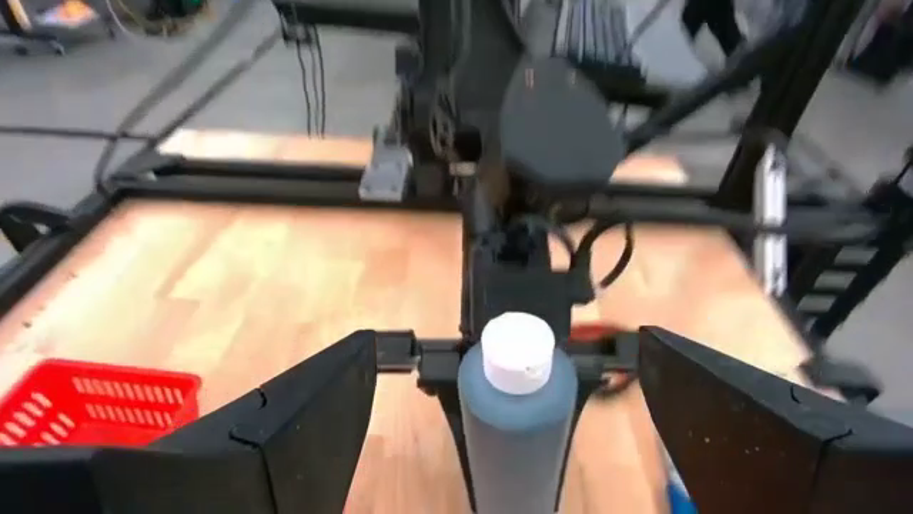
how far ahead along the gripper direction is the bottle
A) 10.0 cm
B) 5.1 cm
B

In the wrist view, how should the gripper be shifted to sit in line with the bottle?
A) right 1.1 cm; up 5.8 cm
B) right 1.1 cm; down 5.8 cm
B

